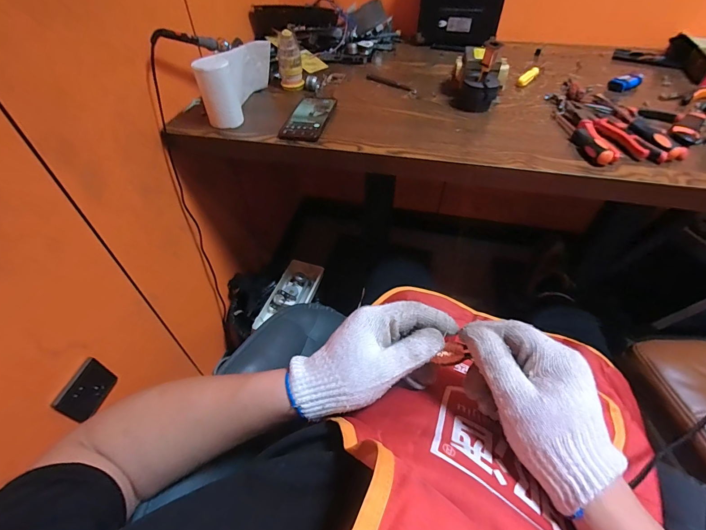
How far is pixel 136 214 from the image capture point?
60.2cm

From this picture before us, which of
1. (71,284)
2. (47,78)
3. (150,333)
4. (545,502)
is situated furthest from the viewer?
(150,333)

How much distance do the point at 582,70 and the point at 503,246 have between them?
2.157ft

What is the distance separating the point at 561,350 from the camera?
0.863 ft

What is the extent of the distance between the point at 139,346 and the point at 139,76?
1.591ft

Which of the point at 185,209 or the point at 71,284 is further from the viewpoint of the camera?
the point at 185,209

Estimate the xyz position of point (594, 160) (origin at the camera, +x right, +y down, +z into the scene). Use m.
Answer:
(0.379, -0.164, 0.542)

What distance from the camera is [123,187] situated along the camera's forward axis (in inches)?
22.28

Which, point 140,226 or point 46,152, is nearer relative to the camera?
point 46,152

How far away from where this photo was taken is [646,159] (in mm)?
558

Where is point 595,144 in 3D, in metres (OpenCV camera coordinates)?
(0.386, -0.192, 0.551)

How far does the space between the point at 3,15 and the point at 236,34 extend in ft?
1.713

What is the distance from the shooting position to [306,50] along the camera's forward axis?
831 millimetres

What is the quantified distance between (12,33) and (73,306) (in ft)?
1.267

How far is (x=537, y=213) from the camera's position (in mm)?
1221

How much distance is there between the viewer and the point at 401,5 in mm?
912

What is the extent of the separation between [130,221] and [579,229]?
4.158 feet

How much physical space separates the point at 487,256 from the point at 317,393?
120.2cm

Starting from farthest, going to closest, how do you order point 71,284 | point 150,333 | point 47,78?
point 150,333
point 71,284
point 47,78

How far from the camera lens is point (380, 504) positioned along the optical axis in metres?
0.166

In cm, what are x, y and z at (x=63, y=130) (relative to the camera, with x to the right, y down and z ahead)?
(-37.9, -17.6, 44.6)

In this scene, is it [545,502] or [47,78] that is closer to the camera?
[545,502]

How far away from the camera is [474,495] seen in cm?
23.2
